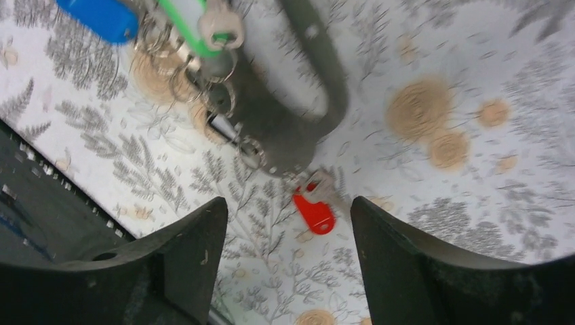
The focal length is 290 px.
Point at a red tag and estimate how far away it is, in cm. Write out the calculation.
Position in the image: (316, 212)
Edges: (302, 216), (324, 203)
Span in the image = √((324 - 302)² + (216 - 203)²) = 26 px
Real span ≈ 2.0 cm
Depth = focal length × real span / span in the image = 290 × 2.0 / 26 = 22.3 cm
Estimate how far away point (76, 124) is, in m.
0.197
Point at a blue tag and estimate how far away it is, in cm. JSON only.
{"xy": [106, 16], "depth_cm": 16.2}
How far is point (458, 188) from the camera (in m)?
0.232
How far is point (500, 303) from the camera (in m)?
0.047
